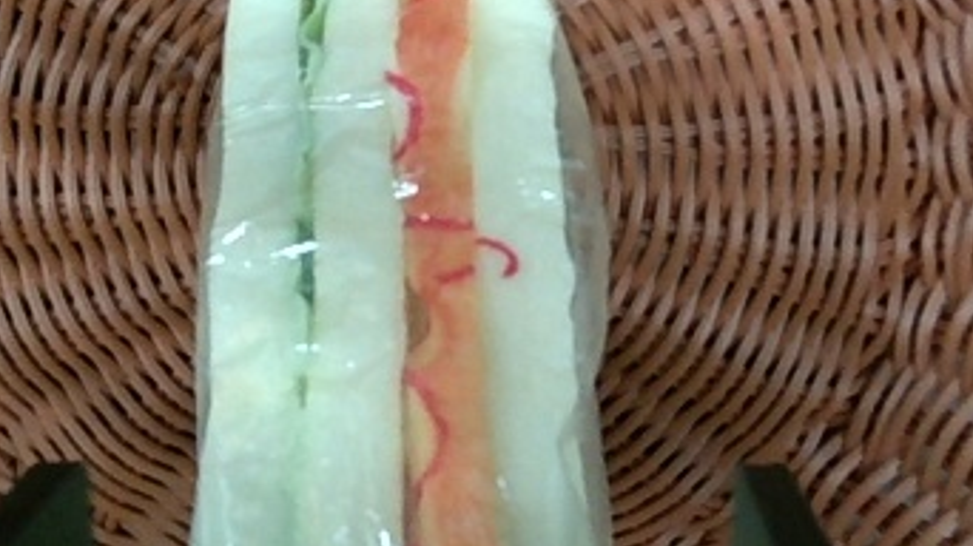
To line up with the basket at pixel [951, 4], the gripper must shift right.
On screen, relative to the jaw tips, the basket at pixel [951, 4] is higher.
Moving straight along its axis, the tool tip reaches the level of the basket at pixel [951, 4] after 5.5 cm.
